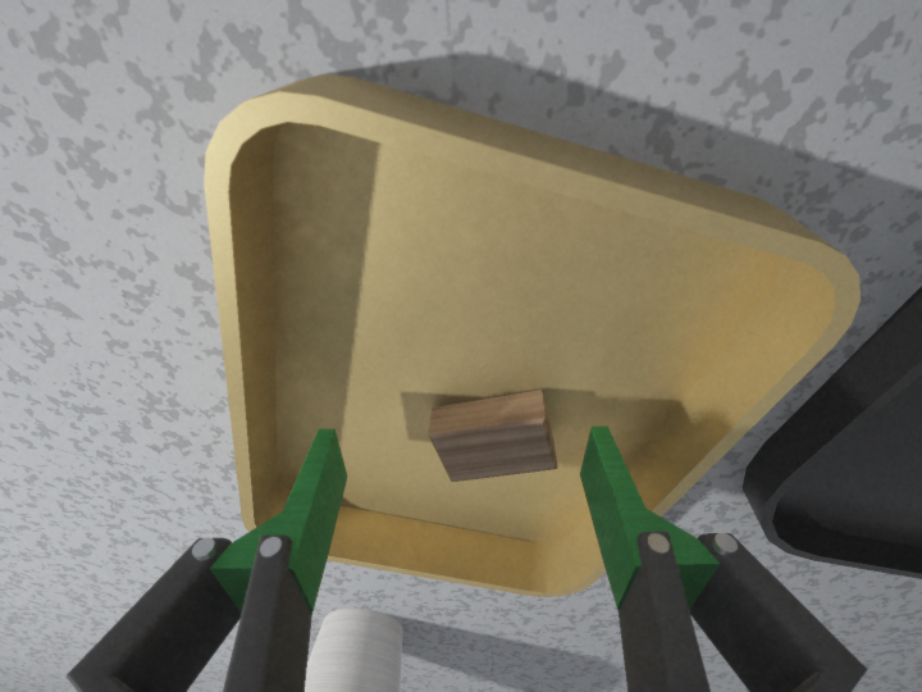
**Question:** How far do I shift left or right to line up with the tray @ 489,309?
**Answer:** right by 7 millimeters

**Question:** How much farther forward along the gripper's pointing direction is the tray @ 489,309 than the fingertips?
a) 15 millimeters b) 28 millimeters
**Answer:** a) 15 millimeters

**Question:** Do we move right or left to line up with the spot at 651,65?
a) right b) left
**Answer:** a) right

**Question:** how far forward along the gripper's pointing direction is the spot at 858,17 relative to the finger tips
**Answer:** 12 millimeters

